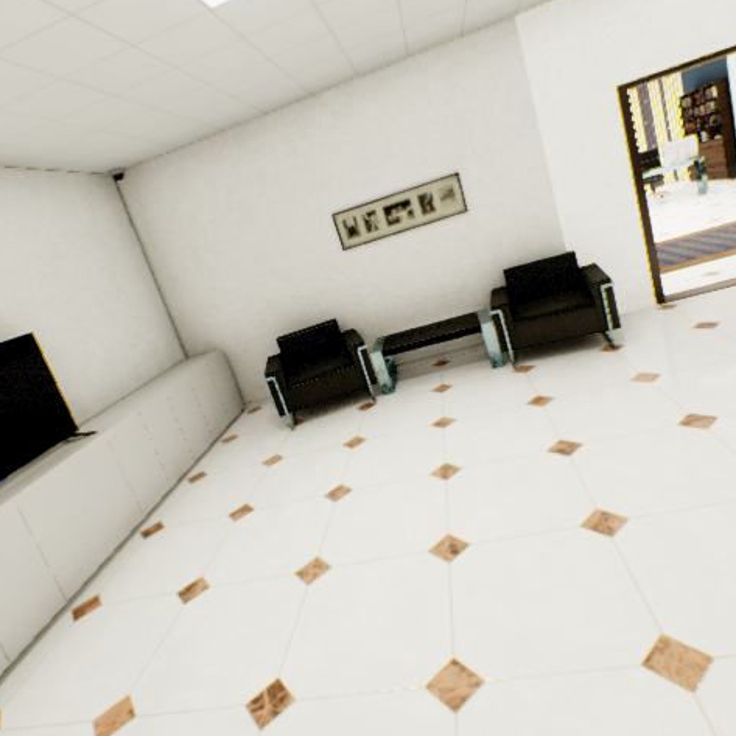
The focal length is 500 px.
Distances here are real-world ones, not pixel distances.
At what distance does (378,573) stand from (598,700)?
3.69 ft

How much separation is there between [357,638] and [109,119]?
3918 mm

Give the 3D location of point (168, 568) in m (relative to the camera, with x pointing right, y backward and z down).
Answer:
(-1.28, -3.22, 1.27)

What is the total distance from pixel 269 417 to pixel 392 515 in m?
2.74

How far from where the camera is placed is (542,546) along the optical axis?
7.95ft

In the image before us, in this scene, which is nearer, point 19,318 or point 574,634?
point 574,634

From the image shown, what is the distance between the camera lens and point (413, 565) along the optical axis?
8.42 feet

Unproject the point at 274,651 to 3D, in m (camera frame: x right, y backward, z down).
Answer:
(-0.43, -2.31, 1.27)

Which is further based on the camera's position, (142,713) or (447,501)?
(447,501)

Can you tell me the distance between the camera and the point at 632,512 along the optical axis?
8.07ft

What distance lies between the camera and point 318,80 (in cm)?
439

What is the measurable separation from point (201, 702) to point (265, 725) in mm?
367

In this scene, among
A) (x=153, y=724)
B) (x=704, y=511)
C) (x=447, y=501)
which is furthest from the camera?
(x=447, y=501)

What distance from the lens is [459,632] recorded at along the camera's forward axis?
2111 millimetres

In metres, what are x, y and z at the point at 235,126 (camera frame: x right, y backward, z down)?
(-1.39, -5.02, -2.53)

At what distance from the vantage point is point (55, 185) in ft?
14.6

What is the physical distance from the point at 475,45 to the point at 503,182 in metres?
1.27

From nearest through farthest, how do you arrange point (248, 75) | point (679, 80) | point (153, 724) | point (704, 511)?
point (153, 724) → point (704, 511) → point (248, 75) → point (679, 80)

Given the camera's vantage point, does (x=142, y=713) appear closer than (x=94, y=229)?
Yes

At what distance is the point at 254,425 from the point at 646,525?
3.91m

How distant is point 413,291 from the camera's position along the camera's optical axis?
536 cm

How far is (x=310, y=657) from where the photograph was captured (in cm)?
222

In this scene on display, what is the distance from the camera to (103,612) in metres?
2.99
